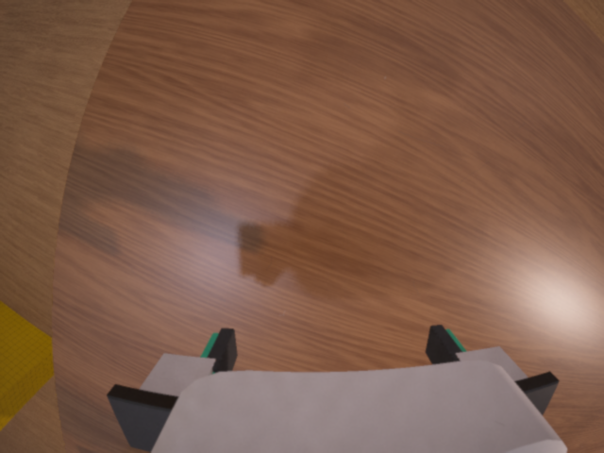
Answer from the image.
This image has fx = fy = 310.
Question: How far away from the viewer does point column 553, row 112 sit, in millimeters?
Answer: ~135 mm

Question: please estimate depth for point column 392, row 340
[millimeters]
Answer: ~158 mm

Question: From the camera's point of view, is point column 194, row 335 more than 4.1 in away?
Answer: Yes

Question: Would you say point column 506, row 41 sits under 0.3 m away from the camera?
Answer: Yes

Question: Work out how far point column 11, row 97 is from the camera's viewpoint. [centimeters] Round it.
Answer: ~82 cm

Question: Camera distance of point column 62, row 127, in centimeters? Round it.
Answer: ~87 cm

